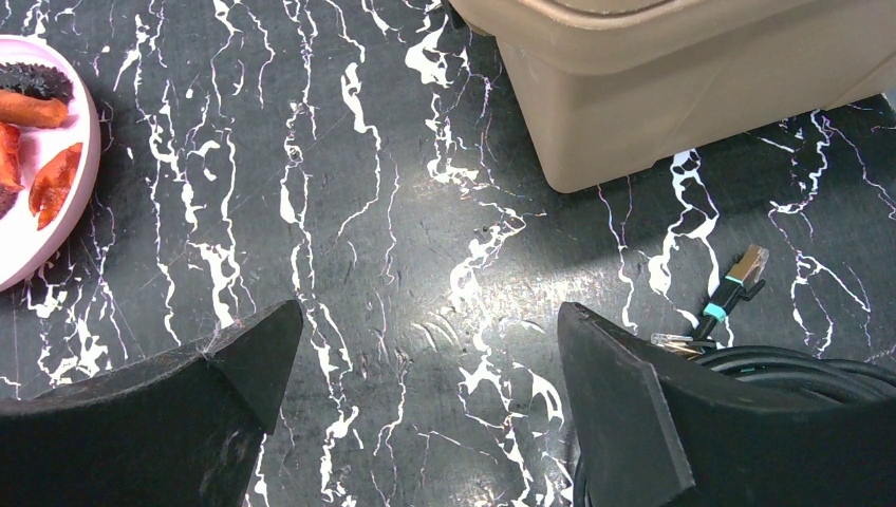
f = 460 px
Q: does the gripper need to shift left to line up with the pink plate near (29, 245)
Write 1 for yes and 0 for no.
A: 1
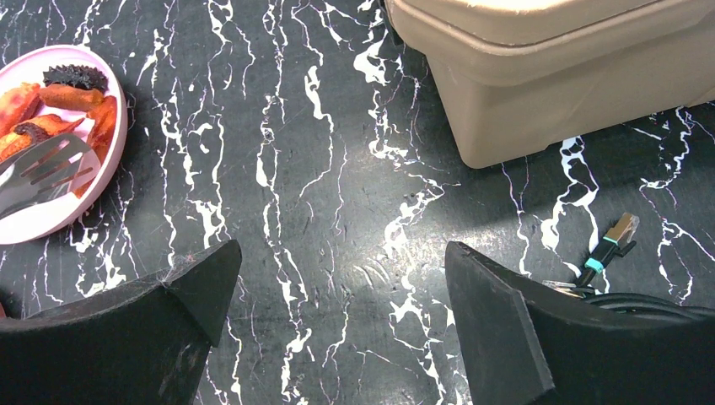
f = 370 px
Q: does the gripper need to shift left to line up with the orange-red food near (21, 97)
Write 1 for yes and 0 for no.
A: 1
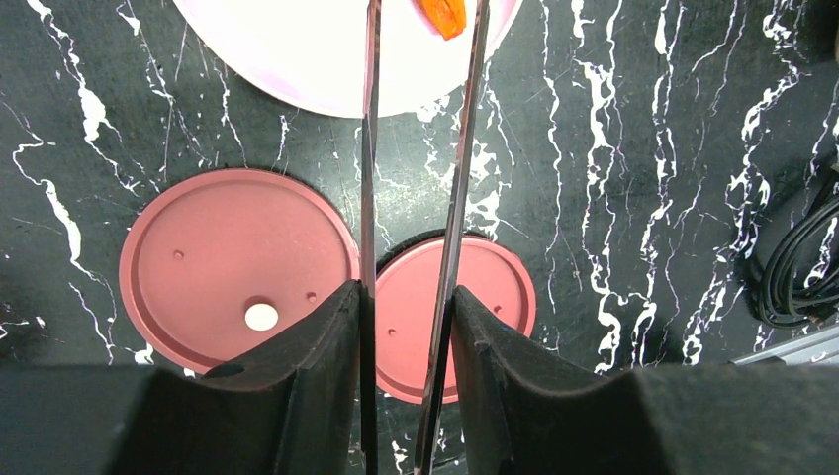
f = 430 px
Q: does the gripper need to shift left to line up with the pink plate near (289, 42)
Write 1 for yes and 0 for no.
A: 1
